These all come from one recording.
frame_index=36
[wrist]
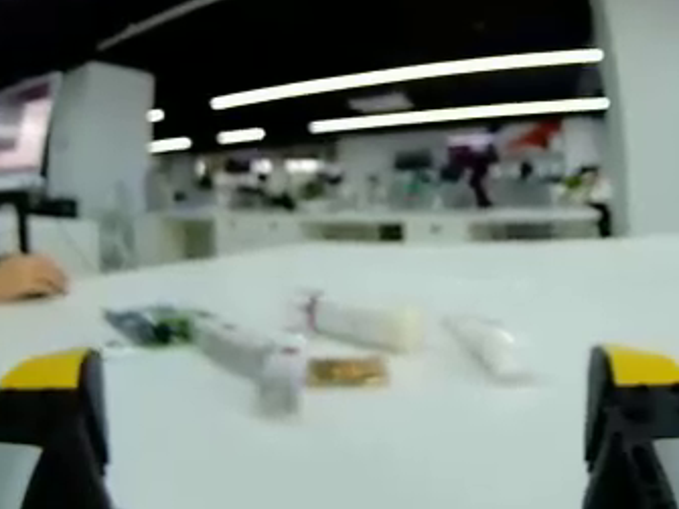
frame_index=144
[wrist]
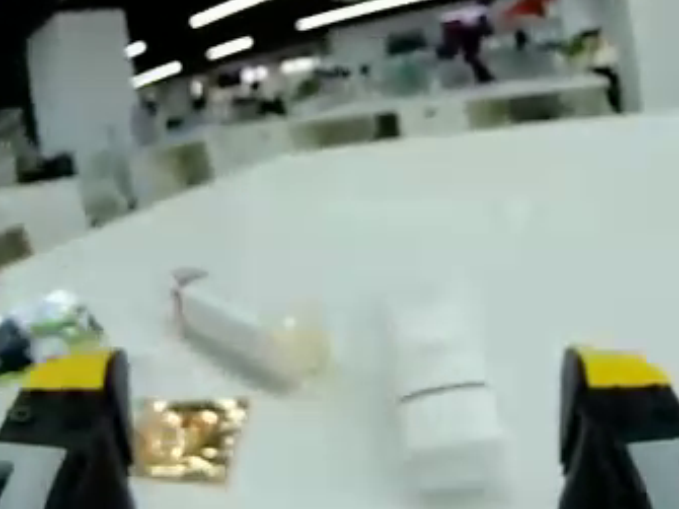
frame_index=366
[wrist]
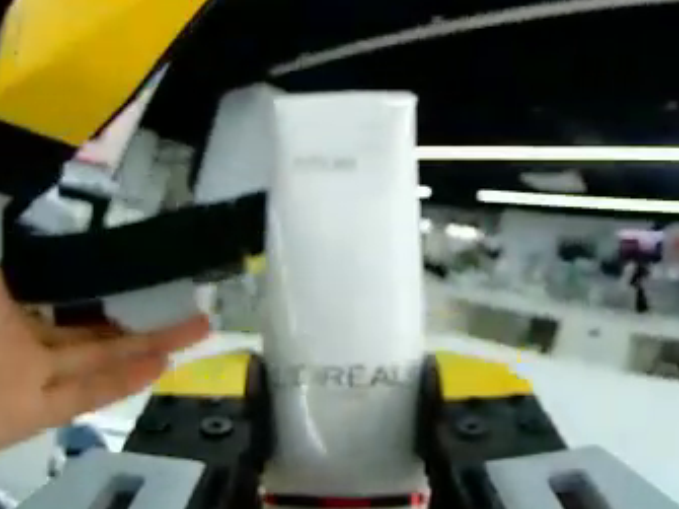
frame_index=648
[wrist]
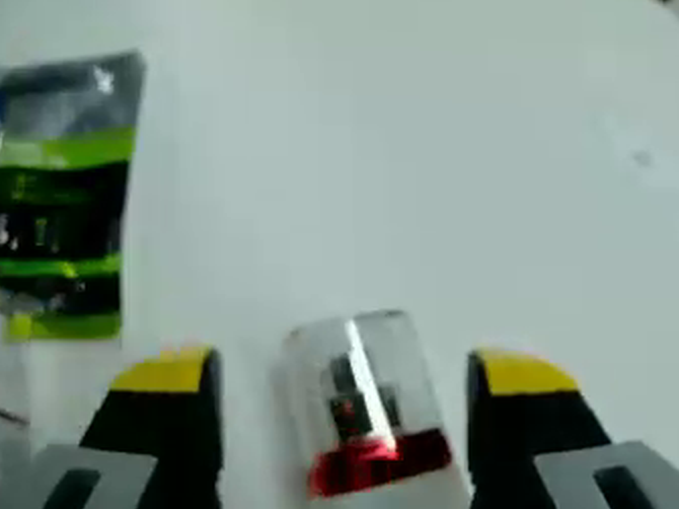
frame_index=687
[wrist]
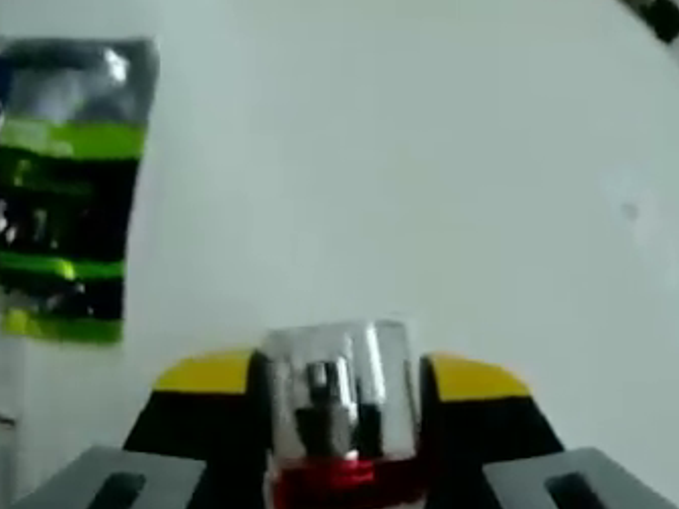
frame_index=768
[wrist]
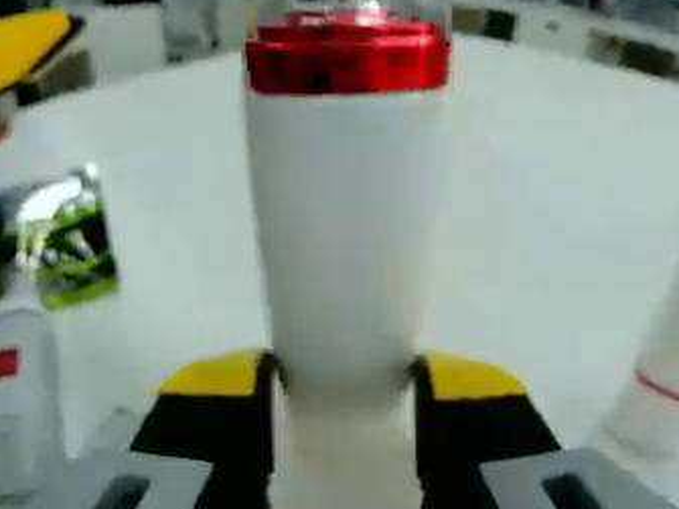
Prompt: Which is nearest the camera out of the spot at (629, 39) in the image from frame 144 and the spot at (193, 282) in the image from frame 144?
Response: the spot at (193, 282) in the image from frame 144

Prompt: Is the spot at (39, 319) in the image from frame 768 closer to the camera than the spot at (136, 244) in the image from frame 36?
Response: yep

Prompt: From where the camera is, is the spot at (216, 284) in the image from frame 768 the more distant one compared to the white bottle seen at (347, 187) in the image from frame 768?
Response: yep

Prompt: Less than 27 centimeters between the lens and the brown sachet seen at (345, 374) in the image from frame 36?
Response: nope

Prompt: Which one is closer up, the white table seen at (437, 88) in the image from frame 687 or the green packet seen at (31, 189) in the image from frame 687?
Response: the green packet

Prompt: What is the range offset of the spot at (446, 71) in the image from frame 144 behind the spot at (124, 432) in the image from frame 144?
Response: ~396.9 centimeters

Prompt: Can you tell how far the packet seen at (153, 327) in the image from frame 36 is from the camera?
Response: ~45.6 centimeters

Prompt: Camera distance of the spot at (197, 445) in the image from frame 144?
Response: ~20.1 centimeters

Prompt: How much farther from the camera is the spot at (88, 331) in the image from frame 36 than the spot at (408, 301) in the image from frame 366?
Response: 33.6 centimeters

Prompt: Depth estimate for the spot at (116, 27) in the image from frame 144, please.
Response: ~398.8 centimeters

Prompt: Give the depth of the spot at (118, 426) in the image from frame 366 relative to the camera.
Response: ~29.2 centimeters

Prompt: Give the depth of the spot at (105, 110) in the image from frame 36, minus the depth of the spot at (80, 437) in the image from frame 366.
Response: 399.4 centimeters

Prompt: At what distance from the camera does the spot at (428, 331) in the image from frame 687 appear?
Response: ~17.7 centimeters

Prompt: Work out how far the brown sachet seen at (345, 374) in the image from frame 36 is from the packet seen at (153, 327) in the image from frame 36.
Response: ~23.9 centimeters

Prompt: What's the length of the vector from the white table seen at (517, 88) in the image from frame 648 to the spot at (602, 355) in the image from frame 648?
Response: ~18.3 centimeters

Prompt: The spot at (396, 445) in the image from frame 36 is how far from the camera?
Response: ~24.4 centimeters

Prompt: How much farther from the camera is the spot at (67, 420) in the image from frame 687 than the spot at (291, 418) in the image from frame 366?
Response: 2.4 centimeters

